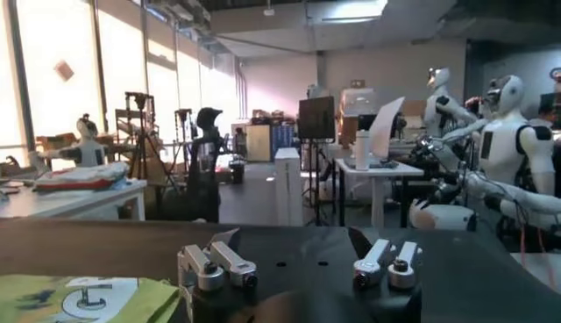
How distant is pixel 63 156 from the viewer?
2650 millimetres

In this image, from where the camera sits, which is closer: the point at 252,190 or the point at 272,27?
the point at 252,190

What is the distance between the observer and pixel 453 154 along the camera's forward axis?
2507mm

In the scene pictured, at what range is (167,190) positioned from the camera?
80.63 inches

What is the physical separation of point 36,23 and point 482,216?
5.795 meters

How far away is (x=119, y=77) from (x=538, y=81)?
10256mm

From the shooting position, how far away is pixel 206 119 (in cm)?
209.8

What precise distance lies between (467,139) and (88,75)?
5304mm

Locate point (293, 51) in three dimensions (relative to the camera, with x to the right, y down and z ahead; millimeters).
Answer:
(309, -3213, 8064)

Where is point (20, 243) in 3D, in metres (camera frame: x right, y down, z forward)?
(-0.562, 0.165, 0.614)

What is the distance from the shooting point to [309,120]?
2.339 m

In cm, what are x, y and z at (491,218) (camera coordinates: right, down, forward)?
(199.7, 49.3, 272.8)

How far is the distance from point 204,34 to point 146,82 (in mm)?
2446

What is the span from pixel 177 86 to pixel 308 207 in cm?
493.2

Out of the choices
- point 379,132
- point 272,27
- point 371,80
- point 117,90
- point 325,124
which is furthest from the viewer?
point 371,80

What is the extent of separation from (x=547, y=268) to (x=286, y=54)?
768.9cm

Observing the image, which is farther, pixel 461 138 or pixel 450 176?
pixel 461 138

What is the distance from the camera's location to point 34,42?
12.338 ft

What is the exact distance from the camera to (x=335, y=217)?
10.394 feet

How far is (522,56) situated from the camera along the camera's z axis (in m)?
7.679

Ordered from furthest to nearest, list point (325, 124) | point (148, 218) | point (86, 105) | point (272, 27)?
point (272, 27) > point (86, 105) > point (325, 124) > point (148, 218)

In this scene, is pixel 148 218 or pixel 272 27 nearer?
pixel 148 218

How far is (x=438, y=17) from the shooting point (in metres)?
6.088
